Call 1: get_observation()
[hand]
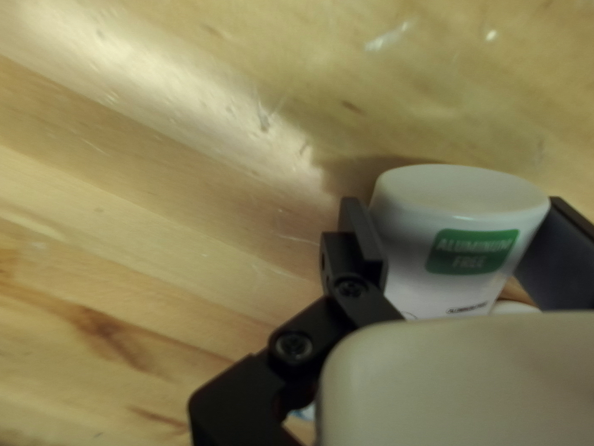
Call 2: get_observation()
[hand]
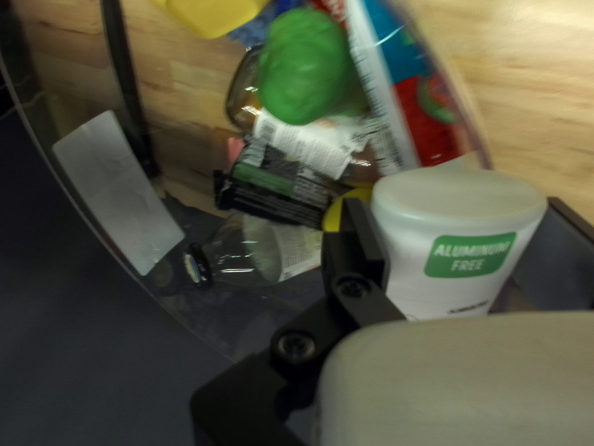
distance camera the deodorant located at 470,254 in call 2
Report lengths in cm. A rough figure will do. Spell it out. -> Fourteen centimetres
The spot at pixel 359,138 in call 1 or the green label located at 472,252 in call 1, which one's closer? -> The green label located at 472,252 in call 1
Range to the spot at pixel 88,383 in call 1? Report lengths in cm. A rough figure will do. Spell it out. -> Twenty-five centimetres
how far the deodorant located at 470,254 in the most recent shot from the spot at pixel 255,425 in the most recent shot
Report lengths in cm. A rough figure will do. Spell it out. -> Eight centimetres
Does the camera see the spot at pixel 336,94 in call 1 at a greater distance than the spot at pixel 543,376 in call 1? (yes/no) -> Yes
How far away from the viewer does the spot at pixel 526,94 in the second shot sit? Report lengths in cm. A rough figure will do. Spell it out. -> Thirty-eight centimetres
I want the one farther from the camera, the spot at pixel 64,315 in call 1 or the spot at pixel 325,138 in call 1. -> The spot at pixel 64,315 in call 1
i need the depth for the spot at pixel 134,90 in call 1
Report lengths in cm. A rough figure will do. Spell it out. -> Fifteen centimetres
